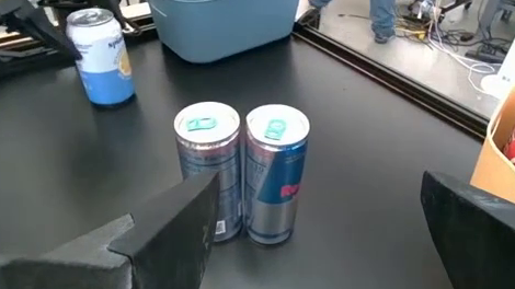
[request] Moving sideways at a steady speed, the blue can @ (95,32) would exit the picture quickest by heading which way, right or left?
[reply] left
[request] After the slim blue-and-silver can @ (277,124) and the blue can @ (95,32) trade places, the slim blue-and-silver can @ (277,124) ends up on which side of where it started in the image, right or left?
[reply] left
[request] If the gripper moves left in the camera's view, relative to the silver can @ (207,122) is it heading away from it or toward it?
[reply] toward it
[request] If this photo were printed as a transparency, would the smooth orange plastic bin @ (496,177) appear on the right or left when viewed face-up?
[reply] right
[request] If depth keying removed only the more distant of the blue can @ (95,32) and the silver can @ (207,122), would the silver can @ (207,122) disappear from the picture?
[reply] no
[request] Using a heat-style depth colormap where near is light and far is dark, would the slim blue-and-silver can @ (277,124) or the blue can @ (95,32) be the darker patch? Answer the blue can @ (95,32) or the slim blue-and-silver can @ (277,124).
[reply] the blue can
